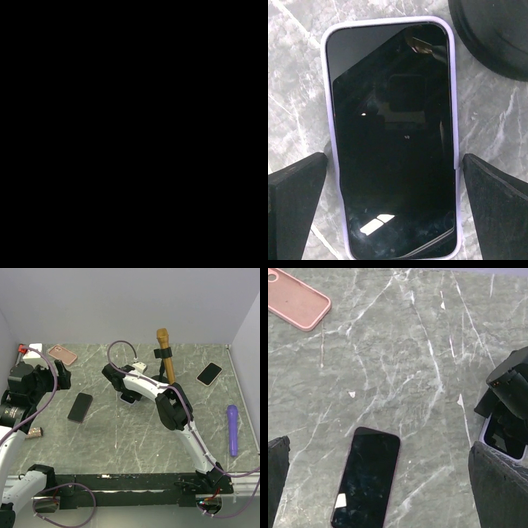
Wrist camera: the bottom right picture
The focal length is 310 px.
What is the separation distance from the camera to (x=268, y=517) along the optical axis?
0.12 meters

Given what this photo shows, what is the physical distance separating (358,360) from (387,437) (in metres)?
0.14

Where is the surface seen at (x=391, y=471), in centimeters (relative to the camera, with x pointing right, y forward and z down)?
(-1.0, 43.6, 10.6)

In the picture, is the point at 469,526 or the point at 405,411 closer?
the point at 469,526

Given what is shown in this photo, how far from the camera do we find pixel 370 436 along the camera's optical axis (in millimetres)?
449

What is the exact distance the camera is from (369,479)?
42.5 centimetres

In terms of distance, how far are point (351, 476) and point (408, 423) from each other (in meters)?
0.12

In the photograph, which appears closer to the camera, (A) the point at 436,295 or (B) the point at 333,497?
(B) the point at 333,497

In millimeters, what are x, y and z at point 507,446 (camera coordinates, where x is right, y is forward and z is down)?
(162, 453, 71)

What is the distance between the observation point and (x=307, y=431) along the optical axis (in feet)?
1.44

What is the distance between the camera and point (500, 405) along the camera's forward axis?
43.6 cm

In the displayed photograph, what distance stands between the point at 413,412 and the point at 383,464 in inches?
3.81

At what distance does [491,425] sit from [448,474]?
0.314 feet

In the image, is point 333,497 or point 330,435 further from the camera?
point 330,435

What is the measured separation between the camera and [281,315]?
19.79 inches

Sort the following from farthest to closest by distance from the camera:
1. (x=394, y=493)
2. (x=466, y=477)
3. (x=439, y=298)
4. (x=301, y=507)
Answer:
(x=439, y=298), (x=466, y=477), (x=394, y=493), (x=301, y=507)

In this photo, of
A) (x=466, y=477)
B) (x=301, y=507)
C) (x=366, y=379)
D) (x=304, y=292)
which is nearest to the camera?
(x=301, y=507)

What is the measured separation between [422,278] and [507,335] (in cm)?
19.6

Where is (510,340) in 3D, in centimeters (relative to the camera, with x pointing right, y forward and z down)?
(21.1, 58.3, -10.7)

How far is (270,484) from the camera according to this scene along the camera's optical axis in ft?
0.41

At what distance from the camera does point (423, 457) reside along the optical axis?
0.46 metres

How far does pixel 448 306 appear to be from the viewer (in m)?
0.59

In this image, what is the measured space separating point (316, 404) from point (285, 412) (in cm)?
4.6
